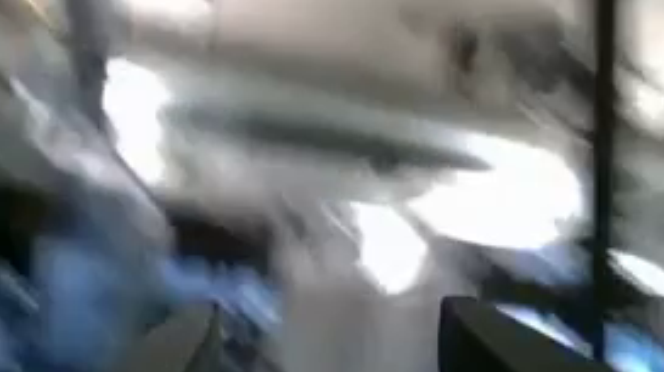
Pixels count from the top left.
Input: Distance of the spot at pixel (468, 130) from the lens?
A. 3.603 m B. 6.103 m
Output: A
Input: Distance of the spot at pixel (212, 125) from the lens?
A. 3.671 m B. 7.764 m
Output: A
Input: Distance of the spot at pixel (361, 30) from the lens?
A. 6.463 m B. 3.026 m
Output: B
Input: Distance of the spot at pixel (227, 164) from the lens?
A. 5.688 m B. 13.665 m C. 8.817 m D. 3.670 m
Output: D
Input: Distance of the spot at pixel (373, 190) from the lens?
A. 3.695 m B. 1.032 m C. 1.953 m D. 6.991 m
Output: A
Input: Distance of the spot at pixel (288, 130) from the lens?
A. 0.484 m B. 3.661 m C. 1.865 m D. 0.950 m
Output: B
